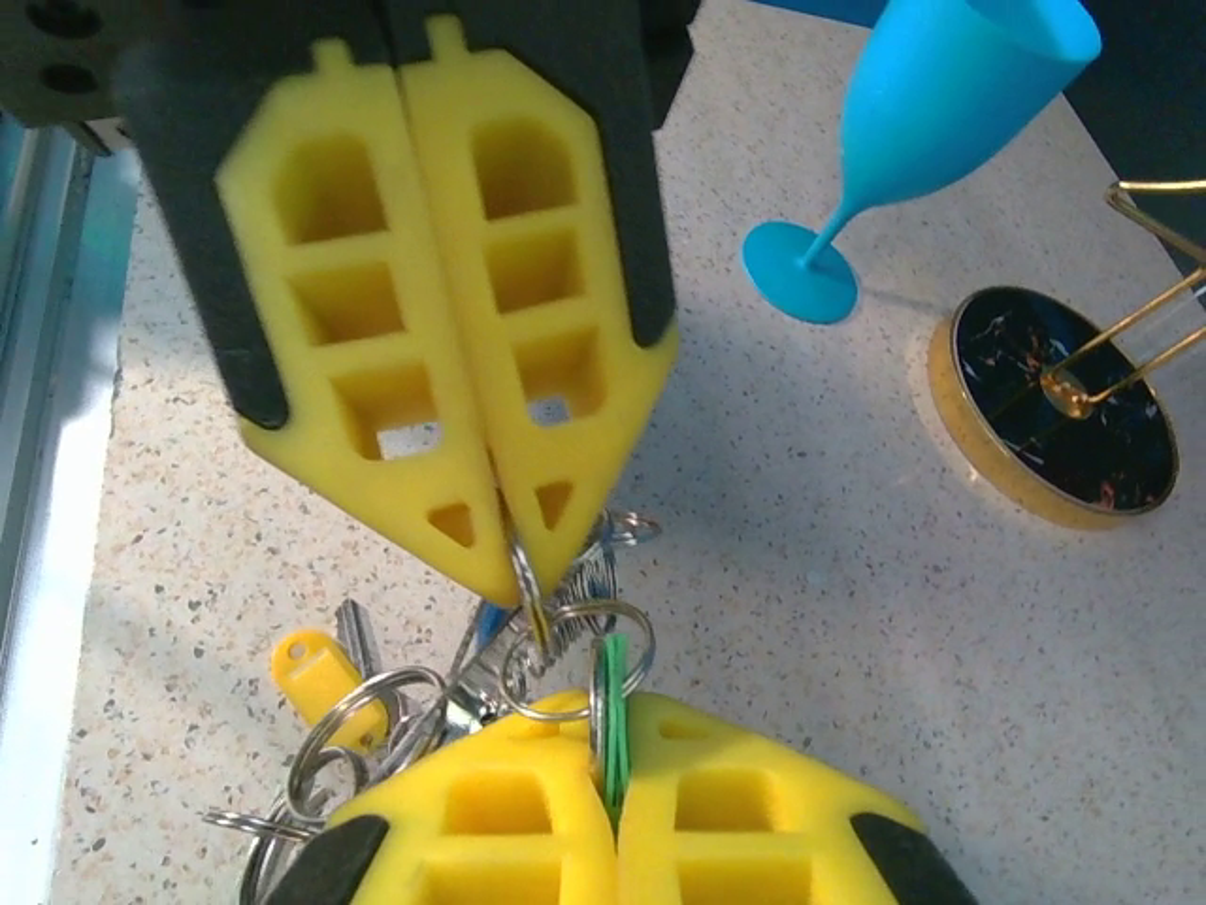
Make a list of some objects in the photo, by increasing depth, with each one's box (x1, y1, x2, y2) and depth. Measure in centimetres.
yellow key: [271, 630, 388, 752]; 24.7 cm
black gold round stand: [929, 287, 1178, 528]; 40.9 cm

